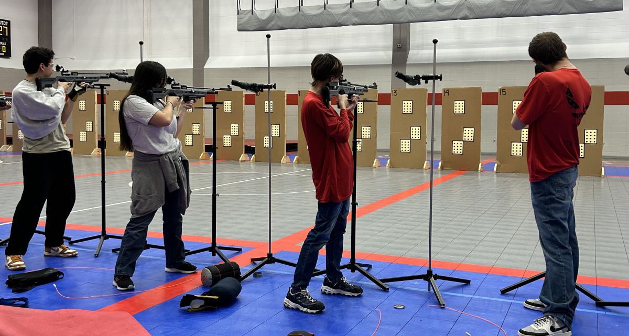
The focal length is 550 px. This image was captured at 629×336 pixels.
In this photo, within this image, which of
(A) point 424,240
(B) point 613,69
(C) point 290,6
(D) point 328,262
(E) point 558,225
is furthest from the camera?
(C) point 290,6

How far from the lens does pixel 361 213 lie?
6898 mm

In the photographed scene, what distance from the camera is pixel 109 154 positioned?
16.0 meters

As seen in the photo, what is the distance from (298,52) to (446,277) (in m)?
14.0

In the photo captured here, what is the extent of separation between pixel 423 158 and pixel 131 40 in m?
11.3

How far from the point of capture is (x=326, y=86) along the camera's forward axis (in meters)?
3.28

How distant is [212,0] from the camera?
17812mm

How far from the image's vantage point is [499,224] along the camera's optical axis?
6234 mm

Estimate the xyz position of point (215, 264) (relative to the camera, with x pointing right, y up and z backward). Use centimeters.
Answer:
(-78, -76, -439)

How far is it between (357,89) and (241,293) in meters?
1.57

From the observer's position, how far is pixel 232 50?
58.3 ft

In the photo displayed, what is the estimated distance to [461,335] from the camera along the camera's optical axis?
303 cm

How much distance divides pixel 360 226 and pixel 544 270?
2.20 m

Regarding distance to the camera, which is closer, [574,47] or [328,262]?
[328,262]

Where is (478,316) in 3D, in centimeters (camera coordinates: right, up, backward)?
(99, -89, -333)

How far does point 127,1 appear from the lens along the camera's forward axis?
18.8 meters

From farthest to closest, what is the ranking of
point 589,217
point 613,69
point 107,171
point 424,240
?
point 613,69 > point 107,171 > point 589,217 > point 424,240

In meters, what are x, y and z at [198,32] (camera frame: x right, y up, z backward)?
(-3.74, 4.36, -17.88)

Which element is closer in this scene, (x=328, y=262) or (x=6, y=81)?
(x=328, y=262)

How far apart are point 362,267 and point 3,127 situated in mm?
15645

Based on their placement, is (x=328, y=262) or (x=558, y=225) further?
(x=328, y=262)

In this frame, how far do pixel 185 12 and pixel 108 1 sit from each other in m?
3.14

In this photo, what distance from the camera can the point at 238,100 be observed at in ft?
46.8
